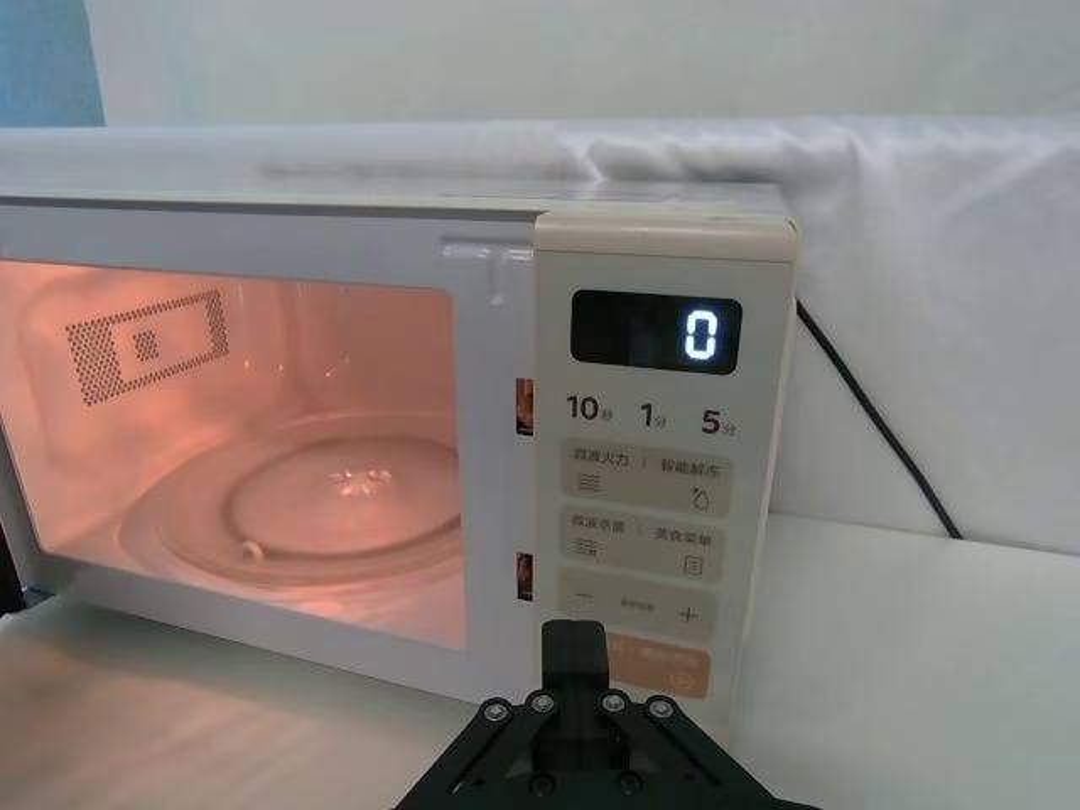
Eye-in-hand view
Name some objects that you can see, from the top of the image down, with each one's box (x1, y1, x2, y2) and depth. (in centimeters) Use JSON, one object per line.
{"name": "white cloth", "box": [155, 118, 1080, 554], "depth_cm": 43.4}
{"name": "white microwave oven", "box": [0, 130, 796, 727], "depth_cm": 54.7}
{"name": "black power cord", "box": [796, 299, 964, 540], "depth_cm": 47.7}
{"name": "glass turntable plate", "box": [122, 415, 461, 586], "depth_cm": 44.1}

